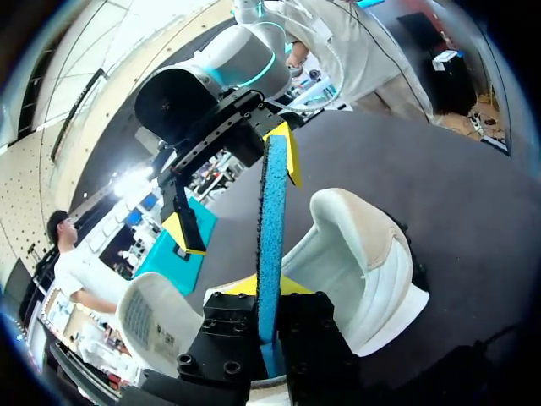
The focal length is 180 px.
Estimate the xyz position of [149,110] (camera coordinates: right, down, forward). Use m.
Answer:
(-0.107, -0.086, 0.115)

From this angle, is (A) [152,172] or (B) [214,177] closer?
(B) [214,177]

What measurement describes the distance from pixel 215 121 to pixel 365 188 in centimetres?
21.9

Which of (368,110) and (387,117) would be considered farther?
(368,110)

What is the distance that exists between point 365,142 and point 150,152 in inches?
280.60

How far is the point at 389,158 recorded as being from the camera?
234 mm

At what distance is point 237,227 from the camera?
0.487m

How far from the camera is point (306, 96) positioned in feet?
5.754

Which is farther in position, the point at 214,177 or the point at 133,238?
the point at 133,238

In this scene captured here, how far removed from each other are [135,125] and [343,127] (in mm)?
6900

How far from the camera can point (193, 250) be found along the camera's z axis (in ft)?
0.393

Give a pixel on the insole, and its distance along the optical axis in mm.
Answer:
[272, 212], 59 mm

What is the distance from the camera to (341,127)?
44.8 cm

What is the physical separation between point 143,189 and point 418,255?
7.113 metres

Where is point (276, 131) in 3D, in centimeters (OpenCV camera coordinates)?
(0.5, -5.0, 11.2)

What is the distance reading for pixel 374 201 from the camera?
8.25 inches

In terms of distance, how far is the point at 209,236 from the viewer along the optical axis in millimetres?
601

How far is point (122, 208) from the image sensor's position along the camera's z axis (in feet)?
15.360
